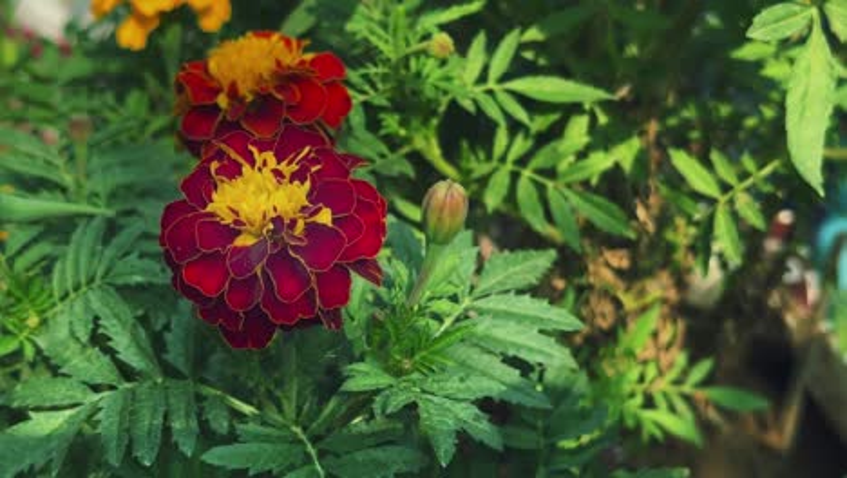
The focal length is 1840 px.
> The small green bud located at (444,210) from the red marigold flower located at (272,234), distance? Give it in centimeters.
About 4.0 centimeters.
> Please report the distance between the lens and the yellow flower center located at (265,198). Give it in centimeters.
Around 39.9 centimeters.
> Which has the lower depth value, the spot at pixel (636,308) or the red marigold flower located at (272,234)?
It looks like the red marigold flower located at (272,234) is nearer.
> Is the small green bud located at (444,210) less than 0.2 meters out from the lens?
nope
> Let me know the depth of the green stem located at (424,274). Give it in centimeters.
About 39.9 centimeters.
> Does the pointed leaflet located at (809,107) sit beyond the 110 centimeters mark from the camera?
nope
